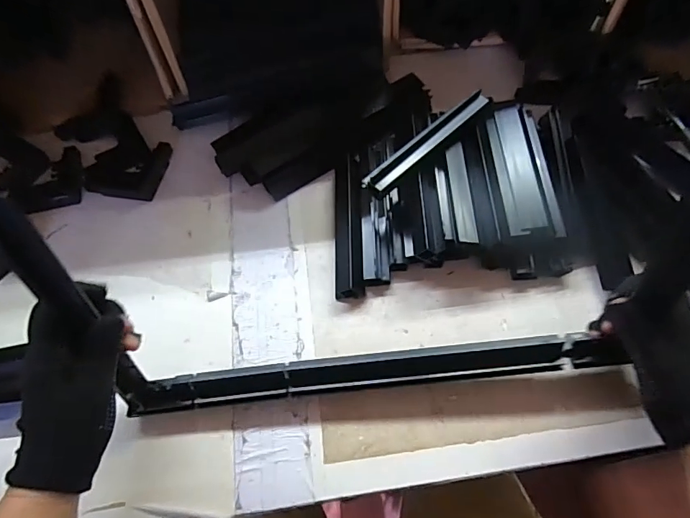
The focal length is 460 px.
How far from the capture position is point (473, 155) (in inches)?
19.42

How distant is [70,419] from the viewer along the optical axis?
32.5 cm

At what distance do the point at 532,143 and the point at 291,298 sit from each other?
0.314 meters

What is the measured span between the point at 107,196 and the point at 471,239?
0.415 meters

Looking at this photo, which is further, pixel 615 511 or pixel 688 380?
pixel 615 511

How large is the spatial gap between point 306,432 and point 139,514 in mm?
150

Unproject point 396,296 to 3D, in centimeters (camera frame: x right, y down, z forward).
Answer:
(5.4, 3.8, 47.7)

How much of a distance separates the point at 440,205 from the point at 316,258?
0.467 ft

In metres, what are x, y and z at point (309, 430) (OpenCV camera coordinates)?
(-0.032, 0.154, 0.419)

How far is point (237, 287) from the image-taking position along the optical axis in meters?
0.490

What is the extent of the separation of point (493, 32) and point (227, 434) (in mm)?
611

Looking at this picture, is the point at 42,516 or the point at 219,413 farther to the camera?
the point at 219,413

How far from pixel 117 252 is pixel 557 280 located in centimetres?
47.0

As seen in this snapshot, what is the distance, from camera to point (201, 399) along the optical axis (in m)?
0.419

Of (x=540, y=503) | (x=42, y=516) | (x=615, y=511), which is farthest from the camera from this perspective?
(x=540, y=503)

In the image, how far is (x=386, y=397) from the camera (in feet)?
1.397

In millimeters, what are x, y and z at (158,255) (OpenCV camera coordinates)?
(-202, -5, 508)

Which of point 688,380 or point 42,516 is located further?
point 688,380

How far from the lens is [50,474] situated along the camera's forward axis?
0.322m

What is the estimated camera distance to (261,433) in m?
0.420

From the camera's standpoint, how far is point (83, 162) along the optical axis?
571 millimetres

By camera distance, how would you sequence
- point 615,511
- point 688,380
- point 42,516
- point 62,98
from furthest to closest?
point 615,511 > point 62,98 > point 688,380 > point 42,516

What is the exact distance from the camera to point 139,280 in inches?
19.33
